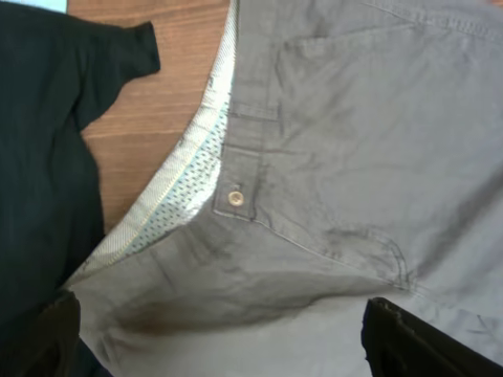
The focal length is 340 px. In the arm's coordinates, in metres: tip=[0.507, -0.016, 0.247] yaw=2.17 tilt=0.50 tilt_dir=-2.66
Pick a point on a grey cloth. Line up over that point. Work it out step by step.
Grey cloth: pixel (391, 152)
Going straight down, the gripper lands at: (206, 232)
Error right in the image: about 0.195 m
Error up in the image: about 0.087 m
Image right, in the arm's axes = (cos(yaw), sin(yaw)) = (cos(2.17), sin(2.17)) = (-0.564, 0.826)
Image up, in the arm's axes = (-sin(yaw), cos(yaw)) = (-0.826, -0.564)
Move = error right * image right + error up * image up = 0.195 * (-0.564, 0.826) + 0.087 * (-0.826, -0.564) = (-0.182, 0.112) m
Target = tip + move = (0.507, -0.016) + (-0.182, 0.112) = (0.325, 0.096) m
Length of the move = sqrt((-0.182)^2 + 0.112^2) = 0.214 m
Already lined up (within 0.02 m)? 0.214 >= 0.02, so no
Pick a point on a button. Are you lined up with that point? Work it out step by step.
Button: pixel (235, 195)
Going straight down, the gripper lands at: (206, 232)
Error right in the image: about 0.029 m
Error up in the image: about 0.039 m
Image right, in the arm's axes = (cos(yaw), sin(yaw)) = (cos(2.17), sin(2.17)) = (-0.564, 0.826)
Image up, in the arm's axes = (-sin(yaw), cos(yaw)) = (-0.826, -0.564)
Move = error right * image right + error up * image up = 0.029 * (-0.564, 0.826) + 0.039 * (-0.826, -0.564) = (-0.049, 0.002) m
Target = tip + move = (0.507, -0.016) + (-0.049, 0.002) = (0.458, -0.014) m
Length of the move = sqrt((-0.049)^2 + 0.002^2) = 0.049 m
Lined up (within 0.02 m)? 0.049 >= 0.02, so no
